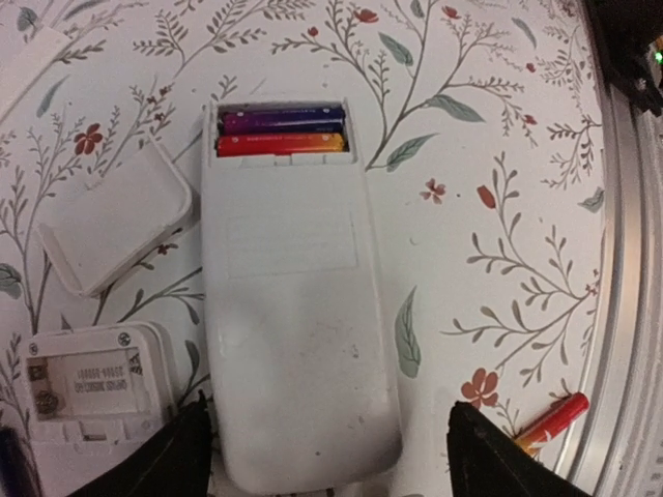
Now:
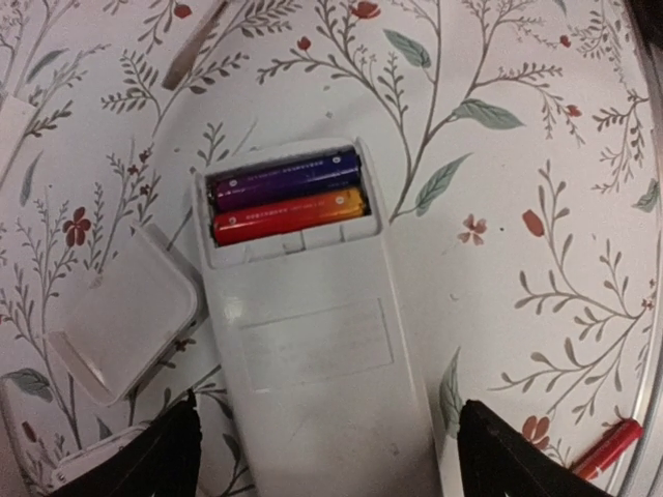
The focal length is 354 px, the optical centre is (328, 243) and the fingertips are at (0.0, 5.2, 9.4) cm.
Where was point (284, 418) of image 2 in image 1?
[252, 306]
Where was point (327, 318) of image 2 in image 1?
[304, 220]
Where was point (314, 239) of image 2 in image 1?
[301, 159]
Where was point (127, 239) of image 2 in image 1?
[134, 153]
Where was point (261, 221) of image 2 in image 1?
[259, 143]
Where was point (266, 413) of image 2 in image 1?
[237, 299]
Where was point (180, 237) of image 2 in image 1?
[183, 157]
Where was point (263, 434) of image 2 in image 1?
[231, 323]
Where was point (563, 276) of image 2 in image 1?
[511, 246]
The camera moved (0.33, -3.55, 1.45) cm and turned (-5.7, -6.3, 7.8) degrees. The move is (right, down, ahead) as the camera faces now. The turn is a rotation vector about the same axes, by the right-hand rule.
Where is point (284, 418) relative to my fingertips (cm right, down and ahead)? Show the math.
Match in image 1: (252, 306)
Lens distortion: too large to triangulate
Depth by eye: about 8.5 cm
Right of the camera: about -1.2 cm
Down from the camera: about 4.6 cm
Offset = (right, down, depth) - fingertips = (-1.2, 4.6, 8.5) - (0.0, 5.2, 9.4) = (-1.2, -0.6, -0.9) cm
Between the fingers? yes
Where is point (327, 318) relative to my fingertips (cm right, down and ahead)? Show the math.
Match in image 1: (304, 220)
Lens distortion: small
Without the rotation = (304, 220) rotated by (5.7, 6.3, -7.8) degrees = (337, 185)
Parallax in y = 185 - 318 = -133 px
Pixels from centre = 185 - 243 = -58 px
Depth = (focal length * move down - pixels from centre * move ahead) / parallax = (354 * (-3.55) - (-58) * 1.45) / (-133) = (-1256.7 - (-84.1)) / (-133) = -1172.6 / (-133) = 8.8 cm
Right of the camera = (x - centre x) * depth / focal length = (327 - 328) * 8.8 / 354 = 0.0 cm
Down from the camera = (y - centre y) * depth / focal length = (318 - 243) * 8.8 / 354 = 1.9 cm
Offset = (right, down, depth) - fingertips = (0.0, 1.9, 8.8) - (0.0, 5.2, 9.4) = (0.0, -3.3, -0.6) cm
Between the fingers? no
